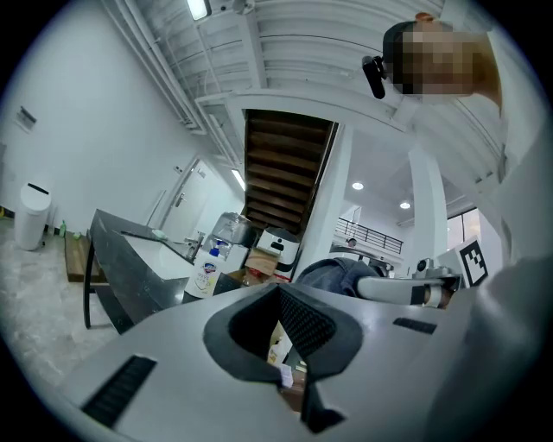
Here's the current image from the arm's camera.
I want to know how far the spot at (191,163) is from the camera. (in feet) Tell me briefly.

The depth at the spot at (191,163) is 8.0 ft.

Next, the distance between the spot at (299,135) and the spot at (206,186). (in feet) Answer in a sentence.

In the real scene, the spot at (299,135) and the spot at (206,186) are separated by 8.6 ft, point to point.

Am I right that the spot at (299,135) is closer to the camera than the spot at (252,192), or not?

yep

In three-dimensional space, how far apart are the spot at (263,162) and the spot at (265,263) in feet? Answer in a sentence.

The spot at (263,162) and the spot at (265,263) are 5.5 ft apart.

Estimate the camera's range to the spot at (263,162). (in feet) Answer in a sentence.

Looking through the camera, the spot at (263,162) is about 7.1 ft away.

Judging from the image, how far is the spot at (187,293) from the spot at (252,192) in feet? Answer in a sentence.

The distance of the spot at (187,293) from the spot at (252,192) is about 7.9 ft.

